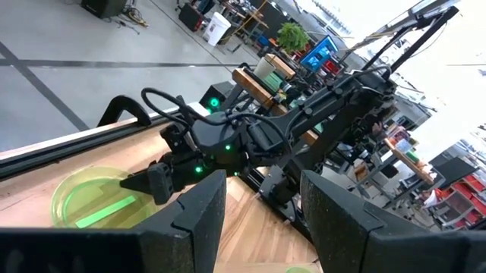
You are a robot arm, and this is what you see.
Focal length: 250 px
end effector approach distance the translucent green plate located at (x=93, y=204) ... 8.8in
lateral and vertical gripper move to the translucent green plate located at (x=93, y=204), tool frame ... 9.6in left / 6.7in down
